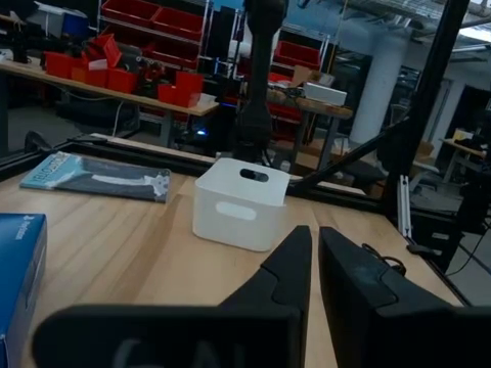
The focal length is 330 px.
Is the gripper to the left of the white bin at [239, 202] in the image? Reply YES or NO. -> NO
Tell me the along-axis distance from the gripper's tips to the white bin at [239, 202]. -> 373mm
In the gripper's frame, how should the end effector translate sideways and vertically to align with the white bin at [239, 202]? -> 86mm left, then 141mm down
